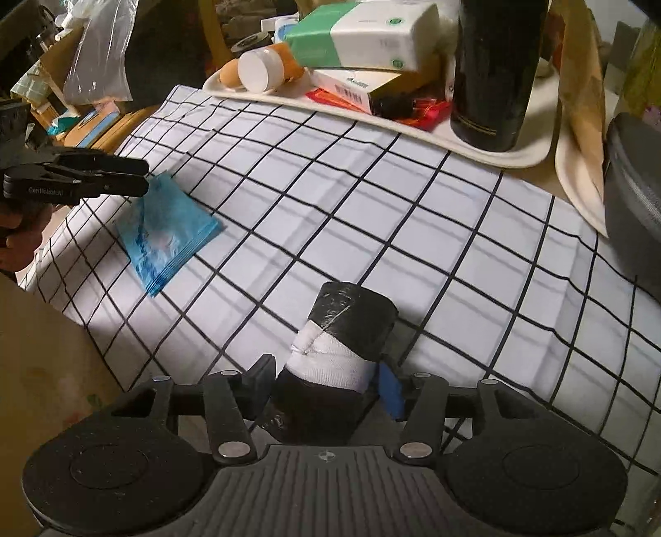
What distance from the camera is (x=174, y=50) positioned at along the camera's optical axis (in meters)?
0.443

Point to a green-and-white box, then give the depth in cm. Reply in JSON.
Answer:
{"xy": [363, 35], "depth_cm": 19.8}

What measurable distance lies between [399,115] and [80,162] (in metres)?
0.316

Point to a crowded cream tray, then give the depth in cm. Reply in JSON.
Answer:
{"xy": [532, 154], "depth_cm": 19.5}

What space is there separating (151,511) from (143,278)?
233mm

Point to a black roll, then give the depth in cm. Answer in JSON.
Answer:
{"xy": [347, 331], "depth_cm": 12.9}

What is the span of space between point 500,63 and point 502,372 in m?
0.205

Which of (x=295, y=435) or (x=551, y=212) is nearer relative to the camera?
(x=295, y=435)

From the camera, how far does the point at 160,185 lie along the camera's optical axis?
0.265 m

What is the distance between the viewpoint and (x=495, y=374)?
0.489ft

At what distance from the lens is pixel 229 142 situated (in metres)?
0.284

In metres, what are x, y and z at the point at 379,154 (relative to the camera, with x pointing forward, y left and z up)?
(0.236, -0.044, 0.110)

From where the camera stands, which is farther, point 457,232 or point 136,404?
point 457,232

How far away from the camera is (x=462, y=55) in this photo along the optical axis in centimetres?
16.8

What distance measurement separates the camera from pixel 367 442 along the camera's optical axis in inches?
5.87

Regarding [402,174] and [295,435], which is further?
[402,174]

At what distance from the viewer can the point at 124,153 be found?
0.341 m

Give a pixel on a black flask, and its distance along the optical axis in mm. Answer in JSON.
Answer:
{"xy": [493, 70], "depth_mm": 156}

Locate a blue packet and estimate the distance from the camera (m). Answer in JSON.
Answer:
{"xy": [165, 235], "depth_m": 0.239}

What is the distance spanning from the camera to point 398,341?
17.1cm

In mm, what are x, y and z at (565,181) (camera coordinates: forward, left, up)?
(179, -189, 84)

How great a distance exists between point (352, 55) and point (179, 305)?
0.263 metres
